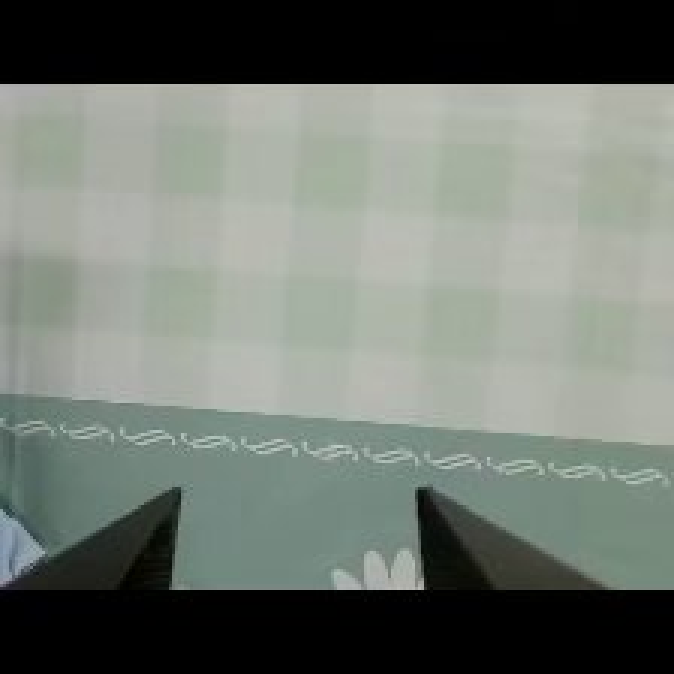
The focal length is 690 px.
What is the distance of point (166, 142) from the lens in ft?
1.28

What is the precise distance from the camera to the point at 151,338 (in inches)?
15.73

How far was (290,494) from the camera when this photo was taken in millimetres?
406

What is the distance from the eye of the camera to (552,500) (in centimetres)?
40.3

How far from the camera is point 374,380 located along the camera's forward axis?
15.69 inches

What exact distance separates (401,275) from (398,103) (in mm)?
94

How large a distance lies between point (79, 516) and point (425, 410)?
21.4cm

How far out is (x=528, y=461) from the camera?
0.40 meters

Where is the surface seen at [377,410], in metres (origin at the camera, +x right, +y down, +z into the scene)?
(0.050, 0.021, 0.400)

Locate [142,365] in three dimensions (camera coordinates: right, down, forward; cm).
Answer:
(-8.7, -0.6, 40.1)

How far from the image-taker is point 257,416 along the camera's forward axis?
1.320 ft

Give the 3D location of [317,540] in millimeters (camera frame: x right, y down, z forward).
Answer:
(15, 97, 407)

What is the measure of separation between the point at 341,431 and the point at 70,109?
0.783 feet

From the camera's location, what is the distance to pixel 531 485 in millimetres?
402

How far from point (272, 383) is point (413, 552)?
0.425 feet

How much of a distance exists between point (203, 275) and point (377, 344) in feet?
0.35

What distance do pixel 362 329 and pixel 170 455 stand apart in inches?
5.31

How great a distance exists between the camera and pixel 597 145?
382 mm
